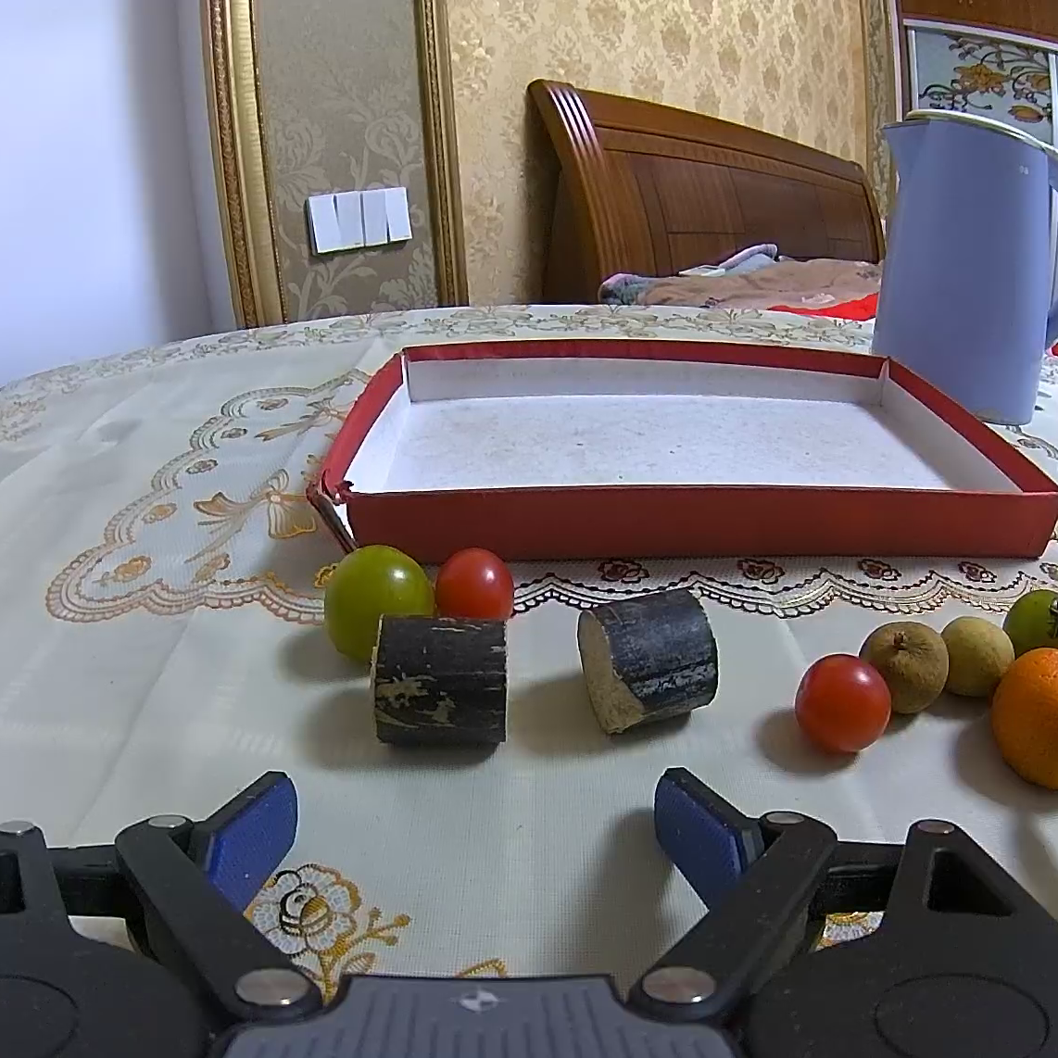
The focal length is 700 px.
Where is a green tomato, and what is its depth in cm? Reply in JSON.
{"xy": [378, 579], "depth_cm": 20.5}
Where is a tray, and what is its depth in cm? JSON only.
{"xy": [527, 449], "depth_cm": 34.3}
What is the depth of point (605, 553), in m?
0.254
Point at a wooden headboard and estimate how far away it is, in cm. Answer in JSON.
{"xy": [661, 190], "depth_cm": 124.3}
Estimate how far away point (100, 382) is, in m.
0.569
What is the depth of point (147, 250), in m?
0.815
